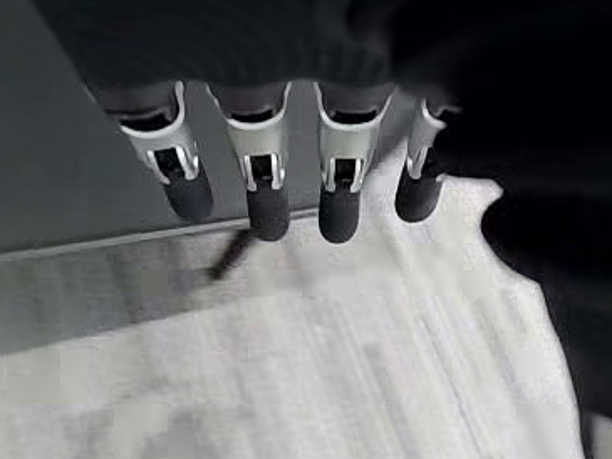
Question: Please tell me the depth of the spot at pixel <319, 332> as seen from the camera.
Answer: about 725 mm

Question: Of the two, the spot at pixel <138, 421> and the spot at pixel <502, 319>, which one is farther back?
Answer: the spot at pixel <502, 319>

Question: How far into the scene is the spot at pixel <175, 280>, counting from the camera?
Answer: about 663 mm

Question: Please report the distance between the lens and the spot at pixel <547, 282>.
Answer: about 70 mm

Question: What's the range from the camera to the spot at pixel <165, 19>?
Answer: about 73 mm

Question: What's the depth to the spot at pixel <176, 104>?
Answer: about 122 mm

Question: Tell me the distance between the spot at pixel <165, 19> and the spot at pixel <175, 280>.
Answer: about 615 mm

